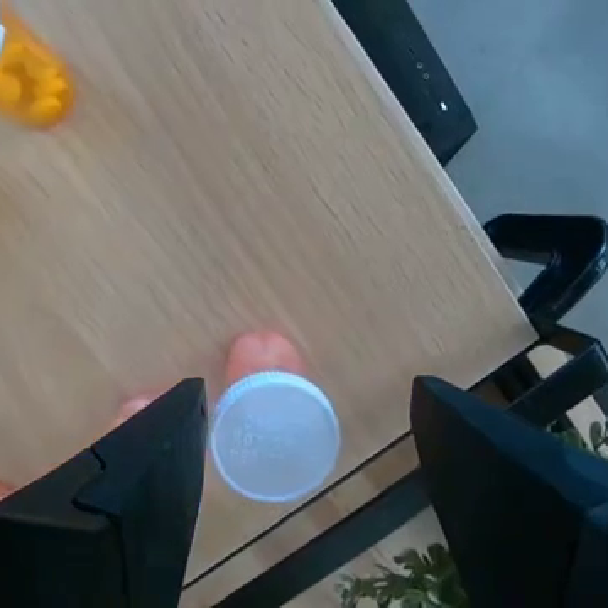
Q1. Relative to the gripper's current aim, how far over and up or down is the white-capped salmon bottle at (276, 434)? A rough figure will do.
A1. About 1 cm left and 3 cm down.

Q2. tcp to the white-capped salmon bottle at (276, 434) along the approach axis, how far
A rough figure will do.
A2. 3 cm from the fingertips.

